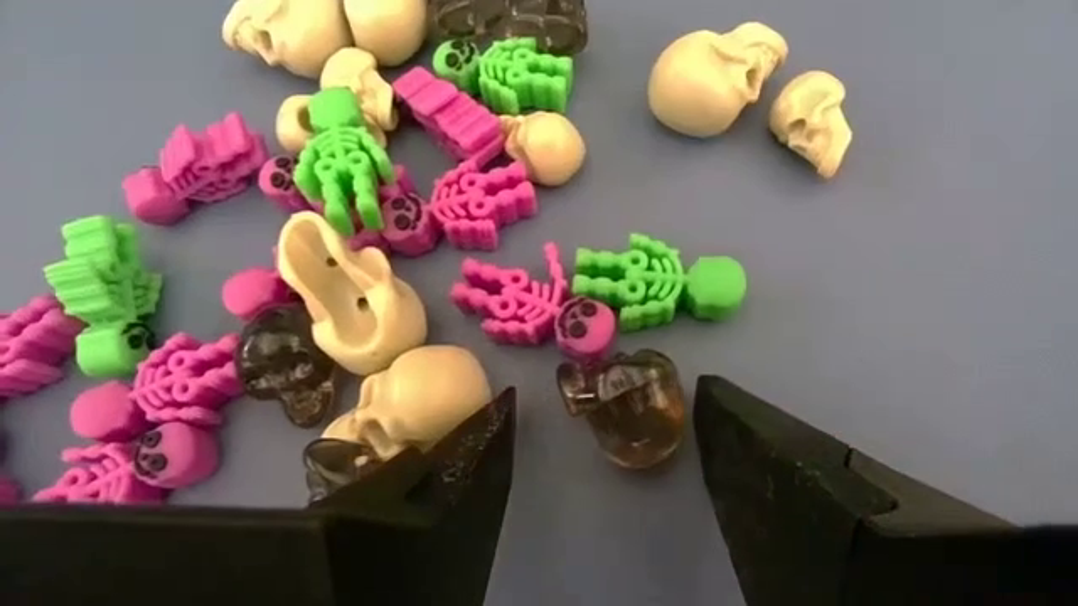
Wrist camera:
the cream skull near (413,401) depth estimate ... 9.6 cm.
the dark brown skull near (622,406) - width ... 1.9 cm.
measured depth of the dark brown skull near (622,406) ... 9.9 cm.
